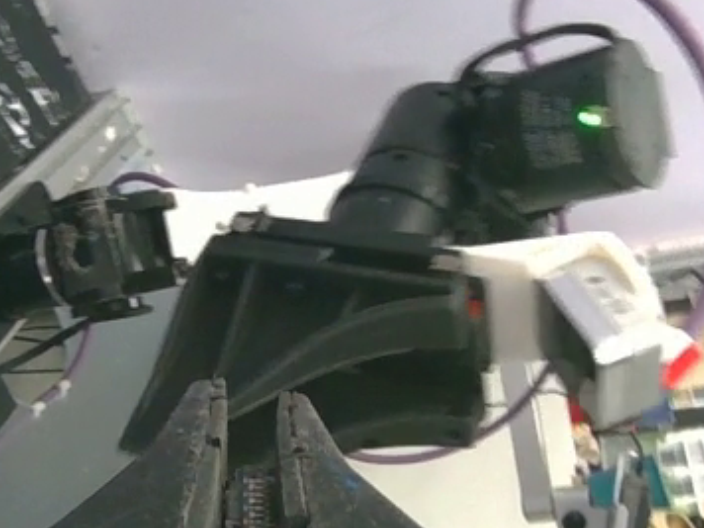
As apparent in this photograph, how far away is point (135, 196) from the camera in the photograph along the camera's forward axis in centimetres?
55.8

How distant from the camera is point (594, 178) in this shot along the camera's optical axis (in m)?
0.331

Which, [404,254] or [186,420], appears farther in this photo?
[404,254]

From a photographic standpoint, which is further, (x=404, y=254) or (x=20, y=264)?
(x=20, y=264)

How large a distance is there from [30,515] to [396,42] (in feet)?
1.638

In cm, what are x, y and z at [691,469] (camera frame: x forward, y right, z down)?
(322.5, 122.9, 75.5)

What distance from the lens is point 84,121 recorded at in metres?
0.770

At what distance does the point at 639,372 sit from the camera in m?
0.272

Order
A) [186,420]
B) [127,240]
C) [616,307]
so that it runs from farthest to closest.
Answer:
[127,240], [616,307], [186,420]

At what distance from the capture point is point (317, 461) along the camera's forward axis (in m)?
0.105

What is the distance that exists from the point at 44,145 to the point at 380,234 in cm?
49.6

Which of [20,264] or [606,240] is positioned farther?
[20,264]

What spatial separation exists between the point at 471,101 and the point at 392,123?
3.4 cm

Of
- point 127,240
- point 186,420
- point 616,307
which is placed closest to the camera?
point 186,420

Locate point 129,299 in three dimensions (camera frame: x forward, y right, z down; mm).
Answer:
(563, -150, 24)

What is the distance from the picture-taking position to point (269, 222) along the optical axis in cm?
32.0

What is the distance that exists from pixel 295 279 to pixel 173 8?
0.558 metres

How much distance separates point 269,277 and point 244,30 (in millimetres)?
533

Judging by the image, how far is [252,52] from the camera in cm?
79.6

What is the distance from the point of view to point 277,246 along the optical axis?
12.33 inches

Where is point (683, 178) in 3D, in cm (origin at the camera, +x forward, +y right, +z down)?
(83.6, 30.6, -7.8)

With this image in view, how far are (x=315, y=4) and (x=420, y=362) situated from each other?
523 millimetres

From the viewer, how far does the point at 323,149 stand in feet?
2.764
